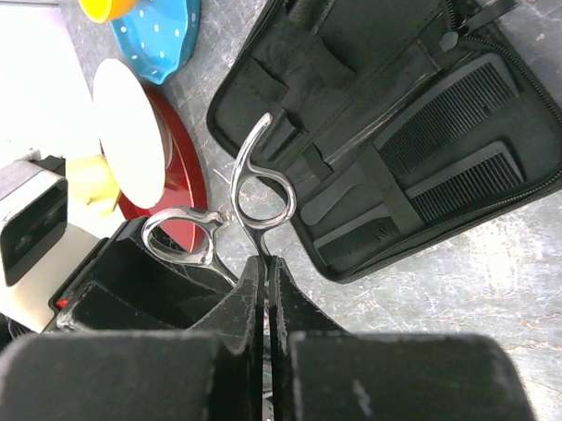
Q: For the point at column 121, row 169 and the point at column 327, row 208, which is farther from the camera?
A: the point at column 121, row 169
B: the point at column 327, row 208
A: A
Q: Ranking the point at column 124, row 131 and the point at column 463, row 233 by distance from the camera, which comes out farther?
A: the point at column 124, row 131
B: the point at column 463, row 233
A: A
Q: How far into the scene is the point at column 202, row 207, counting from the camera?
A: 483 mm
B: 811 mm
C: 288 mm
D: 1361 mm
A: A
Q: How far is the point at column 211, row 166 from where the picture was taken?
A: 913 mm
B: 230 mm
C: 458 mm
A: C
